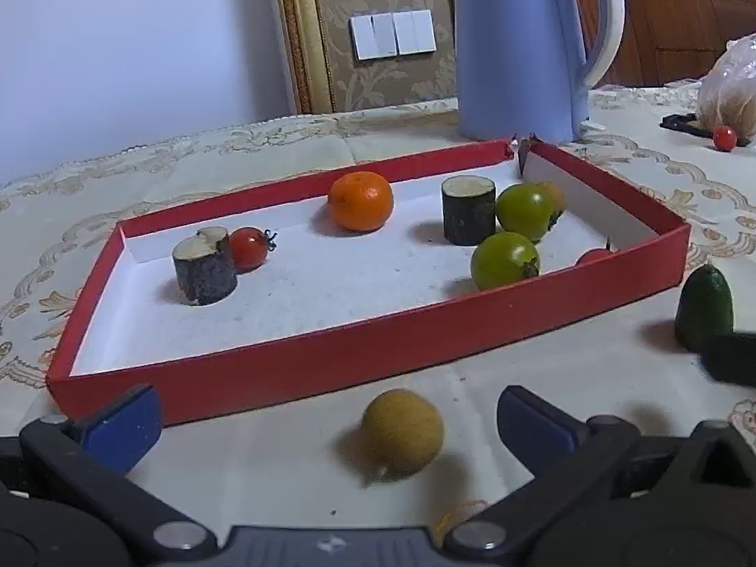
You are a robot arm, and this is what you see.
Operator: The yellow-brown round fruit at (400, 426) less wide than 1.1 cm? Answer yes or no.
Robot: no
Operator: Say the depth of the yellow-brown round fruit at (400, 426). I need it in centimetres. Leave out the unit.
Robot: 15.7
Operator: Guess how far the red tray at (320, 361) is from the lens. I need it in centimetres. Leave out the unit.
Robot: 19.7
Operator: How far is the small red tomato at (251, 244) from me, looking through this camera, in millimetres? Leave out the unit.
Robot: 305
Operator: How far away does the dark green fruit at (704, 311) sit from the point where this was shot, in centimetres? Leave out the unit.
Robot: 17.2
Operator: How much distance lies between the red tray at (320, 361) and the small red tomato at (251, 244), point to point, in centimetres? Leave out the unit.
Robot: 12.7
